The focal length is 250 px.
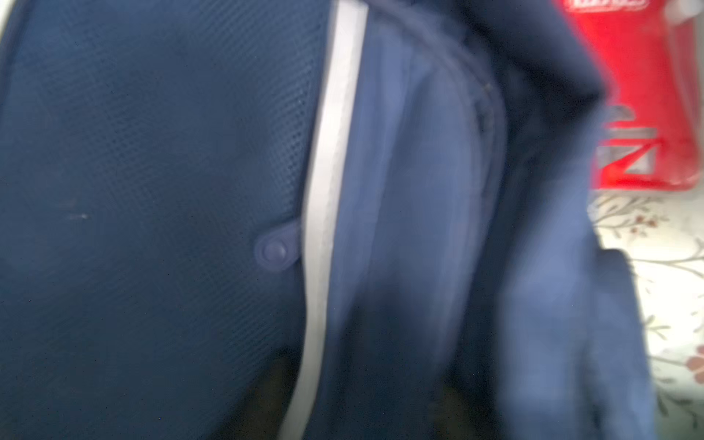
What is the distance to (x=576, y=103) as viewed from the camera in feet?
0.218

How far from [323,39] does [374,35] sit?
1.3 centimetres

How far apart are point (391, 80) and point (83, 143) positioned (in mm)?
95

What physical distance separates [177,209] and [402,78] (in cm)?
7.7

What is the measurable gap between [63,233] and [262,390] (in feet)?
0.256

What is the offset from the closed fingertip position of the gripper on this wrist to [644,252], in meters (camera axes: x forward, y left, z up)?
(0.031, -0.150, 0.035)

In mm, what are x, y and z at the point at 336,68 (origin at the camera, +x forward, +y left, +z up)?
(67, 4, 38)

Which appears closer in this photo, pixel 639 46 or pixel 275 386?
pixel 275 386

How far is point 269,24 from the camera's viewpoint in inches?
2.60

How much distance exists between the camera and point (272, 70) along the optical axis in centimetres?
6.9

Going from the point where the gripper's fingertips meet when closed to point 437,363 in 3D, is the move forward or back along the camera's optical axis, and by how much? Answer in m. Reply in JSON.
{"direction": "back", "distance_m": 0.023}

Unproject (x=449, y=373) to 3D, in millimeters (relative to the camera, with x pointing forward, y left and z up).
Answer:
(74, -29, -43)

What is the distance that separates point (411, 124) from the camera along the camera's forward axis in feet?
0.226

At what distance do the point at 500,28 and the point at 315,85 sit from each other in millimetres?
52

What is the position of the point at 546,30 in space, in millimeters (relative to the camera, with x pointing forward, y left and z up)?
(61, -48, 43)

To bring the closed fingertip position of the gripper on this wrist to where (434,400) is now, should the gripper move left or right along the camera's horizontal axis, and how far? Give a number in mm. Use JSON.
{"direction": "right", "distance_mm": 24}

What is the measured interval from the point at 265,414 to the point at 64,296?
0.074 meters

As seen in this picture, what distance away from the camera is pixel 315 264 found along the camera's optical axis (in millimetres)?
75

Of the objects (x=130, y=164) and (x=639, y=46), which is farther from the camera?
(x=639, y=46)

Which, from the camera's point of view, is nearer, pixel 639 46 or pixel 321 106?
pixel 321 106

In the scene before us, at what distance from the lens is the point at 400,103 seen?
6.9 cm

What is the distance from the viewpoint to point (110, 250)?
79 millimetres

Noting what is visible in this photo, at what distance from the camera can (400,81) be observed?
0.222ft

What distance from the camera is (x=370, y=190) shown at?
0.242 feet

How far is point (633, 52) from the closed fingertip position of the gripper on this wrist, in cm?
19.3
